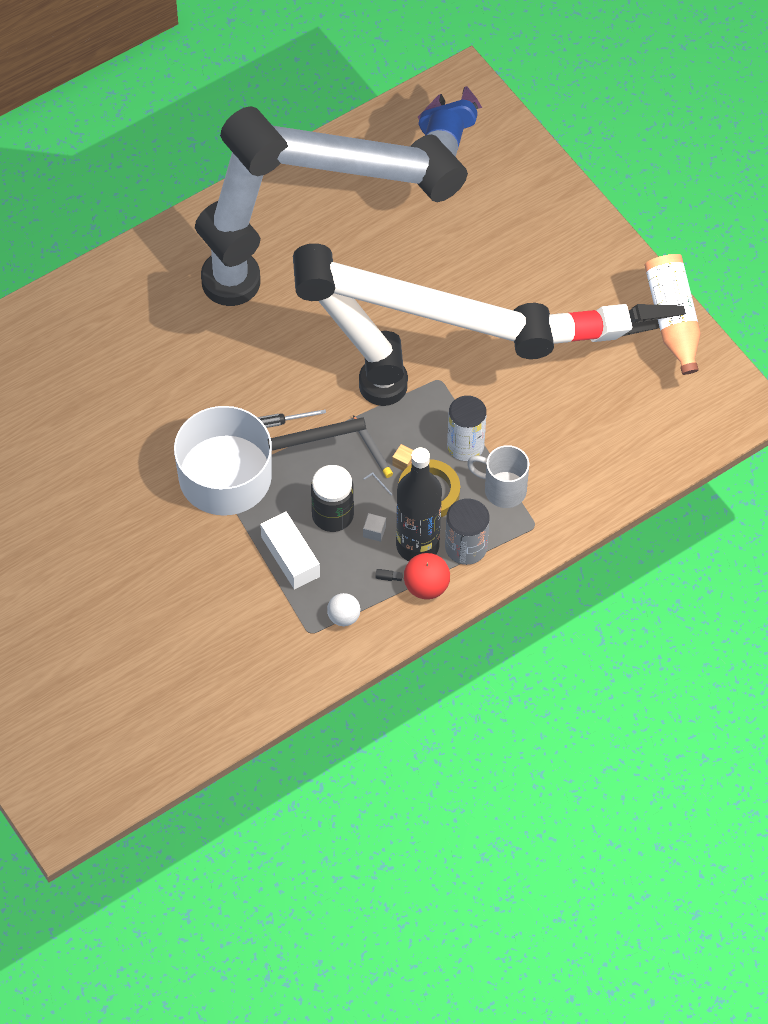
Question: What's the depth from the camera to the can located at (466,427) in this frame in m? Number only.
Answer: 5.01

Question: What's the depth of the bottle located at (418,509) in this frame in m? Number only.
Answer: 4.84

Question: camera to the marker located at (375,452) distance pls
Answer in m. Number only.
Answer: 5.10

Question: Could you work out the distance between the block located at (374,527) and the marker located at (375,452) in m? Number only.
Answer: 0.16

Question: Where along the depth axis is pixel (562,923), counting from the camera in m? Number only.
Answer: 5.64

